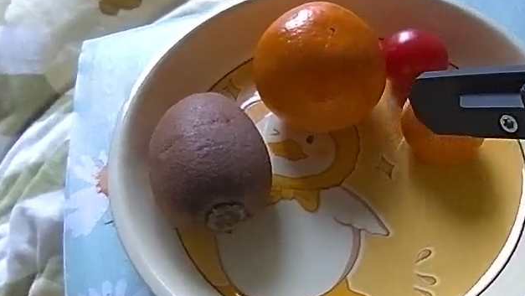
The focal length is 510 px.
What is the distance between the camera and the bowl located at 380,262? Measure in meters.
0.213 meters
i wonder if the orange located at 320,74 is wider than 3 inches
no
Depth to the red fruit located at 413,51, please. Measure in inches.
9.6 inches
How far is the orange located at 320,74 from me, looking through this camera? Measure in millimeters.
212 millimeters
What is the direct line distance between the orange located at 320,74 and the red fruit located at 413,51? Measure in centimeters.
6.0 centimeters
